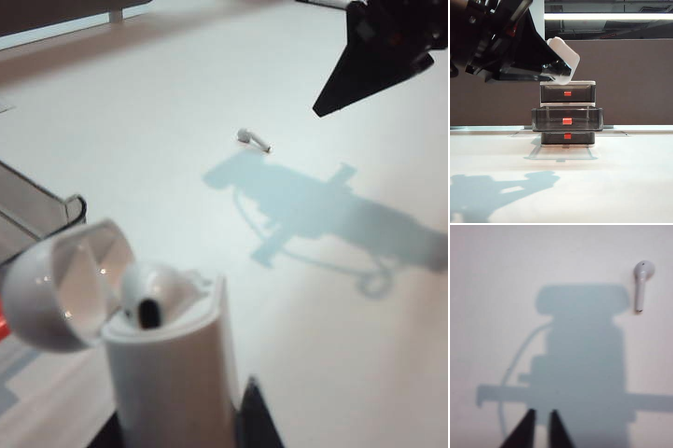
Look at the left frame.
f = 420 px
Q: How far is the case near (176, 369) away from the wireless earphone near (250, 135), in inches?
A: 16.7 in
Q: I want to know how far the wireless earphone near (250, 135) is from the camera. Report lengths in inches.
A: 18.7 in
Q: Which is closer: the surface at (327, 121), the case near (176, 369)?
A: The case near (176, 369)
